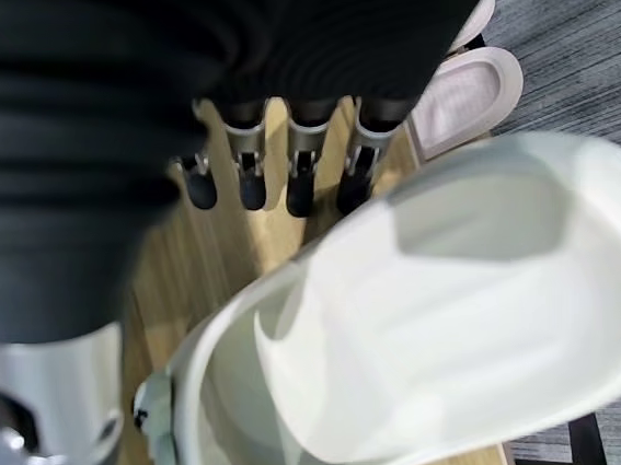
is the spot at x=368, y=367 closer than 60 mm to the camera No
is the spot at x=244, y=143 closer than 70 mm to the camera No
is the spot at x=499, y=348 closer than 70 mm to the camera No
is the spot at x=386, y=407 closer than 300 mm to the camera Yes
